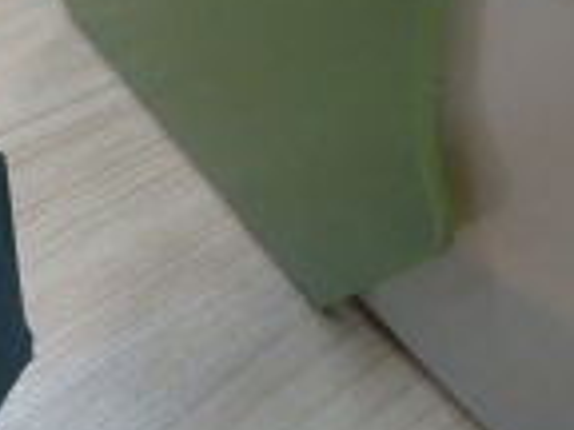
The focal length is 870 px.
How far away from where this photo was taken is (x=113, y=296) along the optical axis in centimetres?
19.6

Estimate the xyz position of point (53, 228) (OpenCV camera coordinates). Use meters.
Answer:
(-0.054, 0.003, 0.207)

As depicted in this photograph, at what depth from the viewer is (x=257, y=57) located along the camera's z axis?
151 mm

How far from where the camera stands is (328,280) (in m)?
0.177

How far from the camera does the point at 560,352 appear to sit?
122 mm

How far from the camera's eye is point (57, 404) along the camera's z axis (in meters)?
0.182

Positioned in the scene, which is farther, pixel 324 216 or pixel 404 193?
pixel 324 216

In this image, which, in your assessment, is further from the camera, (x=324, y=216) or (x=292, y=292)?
(x=292, y=292)

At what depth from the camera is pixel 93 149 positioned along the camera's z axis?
0.722ft

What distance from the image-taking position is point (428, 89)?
0.112 meters

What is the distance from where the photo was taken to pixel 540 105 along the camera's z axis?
92 millimetres

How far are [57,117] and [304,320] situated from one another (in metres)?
0.086

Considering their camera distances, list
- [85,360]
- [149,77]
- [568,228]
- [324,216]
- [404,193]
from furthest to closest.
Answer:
[149,77], [85,360], [324,216], [404,193], [568,228]

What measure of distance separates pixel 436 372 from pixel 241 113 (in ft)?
0.216

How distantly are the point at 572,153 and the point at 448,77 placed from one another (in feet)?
0.081

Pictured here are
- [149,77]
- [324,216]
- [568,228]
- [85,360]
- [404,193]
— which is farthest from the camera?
[149,77]

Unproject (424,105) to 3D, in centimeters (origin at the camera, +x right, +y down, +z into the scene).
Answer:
(1.8, -1.5, 11.4)

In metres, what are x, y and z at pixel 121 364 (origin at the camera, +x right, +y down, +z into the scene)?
(-0.034, 0.031, 0.187)

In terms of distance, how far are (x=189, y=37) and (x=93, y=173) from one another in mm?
56

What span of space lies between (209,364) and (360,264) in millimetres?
47

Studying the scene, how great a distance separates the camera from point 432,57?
10.7 cm

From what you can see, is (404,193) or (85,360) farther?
(85,360)

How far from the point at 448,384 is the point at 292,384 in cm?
3.2
